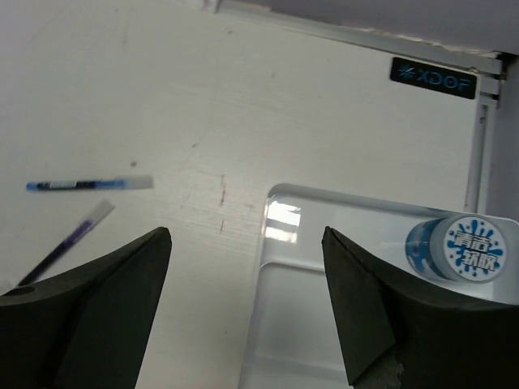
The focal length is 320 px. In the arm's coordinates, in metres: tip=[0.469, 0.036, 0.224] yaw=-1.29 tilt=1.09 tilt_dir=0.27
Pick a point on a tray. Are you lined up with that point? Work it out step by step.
Tray: pixel (293, 352)
Where the gripper would land if it went straight down: (251, 252)
Error right in the image ≈ 0.045 m
Error up in the image ≈ -0.105 m
Image right, in the arm's axes = (cos(yaw), sin(yaw)) = (cos(-1.29), sin(-1.29)) = (0.277, -0.961)
Image up, in the arm's axes = (-sin(yaw), cos(yaw)) = (0.961, 0.277)
Move = error right · image right + error up · image up = 0.045 · (0.277, -0.961) + (-0.105) · (0.961, 0.277) = (-0.088, -0.072) m
Goal = tip + move = (0.469, 0.036) + (-0.088, -0.072) = (0.381, -0.036) m
Distance to move = √((-0.088)² + (-0.072)²) = 0.114 m
Lined up (within 0.02 m)? 0.114 ≥ 0.02, so no
